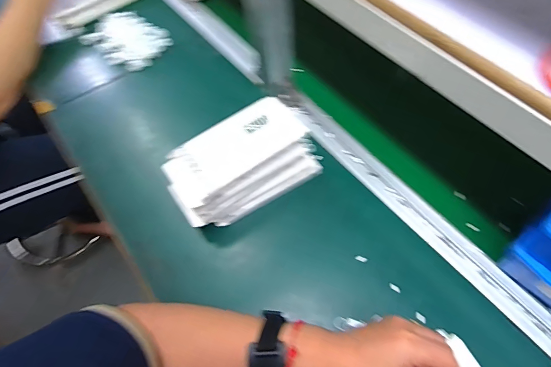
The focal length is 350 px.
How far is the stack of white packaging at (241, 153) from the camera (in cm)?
46.3
